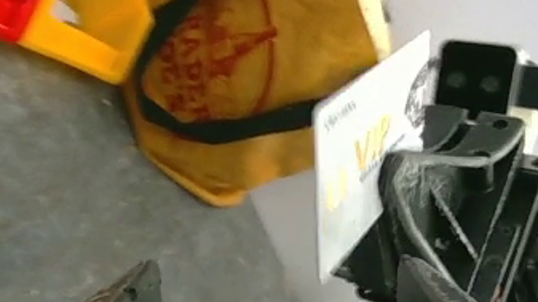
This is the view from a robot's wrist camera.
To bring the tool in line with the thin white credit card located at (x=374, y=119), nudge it right.
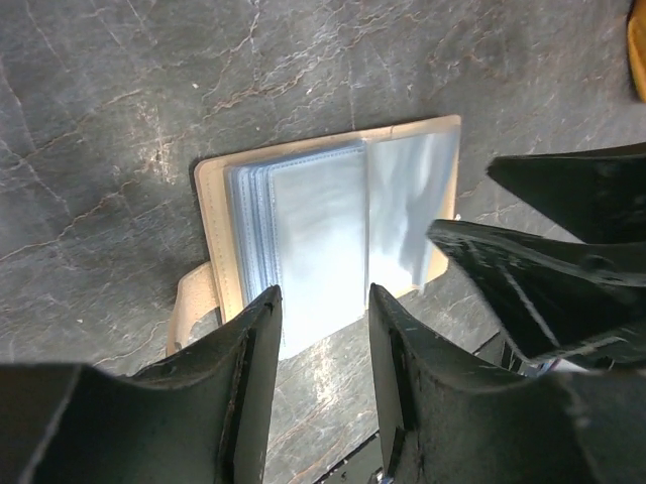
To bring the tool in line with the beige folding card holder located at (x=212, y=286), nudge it left.
